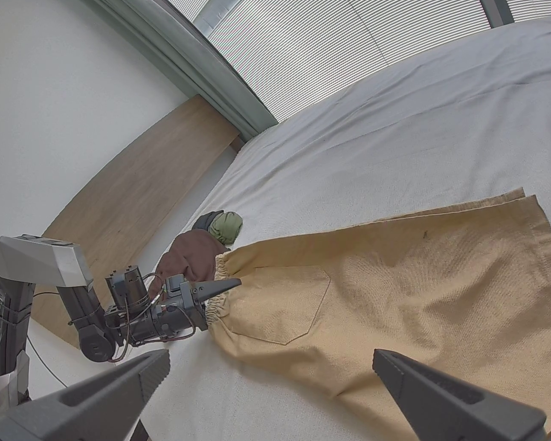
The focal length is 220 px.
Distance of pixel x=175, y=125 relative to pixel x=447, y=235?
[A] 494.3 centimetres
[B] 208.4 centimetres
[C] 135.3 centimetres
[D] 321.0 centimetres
C
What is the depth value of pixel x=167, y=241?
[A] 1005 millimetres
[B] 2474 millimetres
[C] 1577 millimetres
A
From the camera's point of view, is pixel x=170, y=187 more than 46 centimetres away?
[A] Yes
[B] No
A
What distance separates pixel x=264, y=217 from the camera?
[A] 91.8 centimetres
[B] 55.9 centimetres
B
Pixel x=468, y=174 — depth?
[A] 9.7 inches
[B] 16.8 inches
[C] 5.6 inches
A
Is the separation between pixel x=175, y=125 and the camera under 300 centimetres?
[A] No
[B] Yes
B
